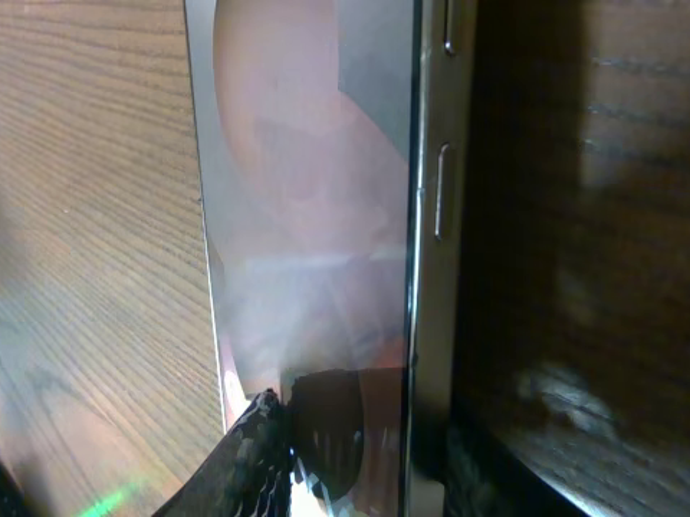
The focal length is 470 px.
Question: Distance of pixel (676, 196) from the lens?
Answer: 0.062 m.

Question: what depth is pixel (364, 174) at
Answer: 0.076 m.

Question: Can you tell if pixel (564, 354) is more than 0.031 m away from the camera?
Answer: Yes.

